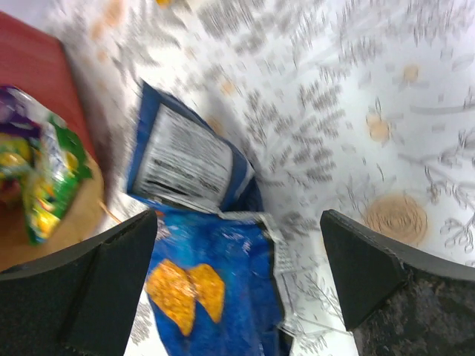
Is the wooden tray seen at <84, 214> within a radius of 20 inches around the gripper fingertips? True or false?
True.

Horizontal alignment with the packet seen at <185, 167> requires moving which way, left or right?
Left.

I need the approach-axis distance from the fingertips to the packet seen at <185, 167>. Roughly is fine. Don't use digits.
Two inches.

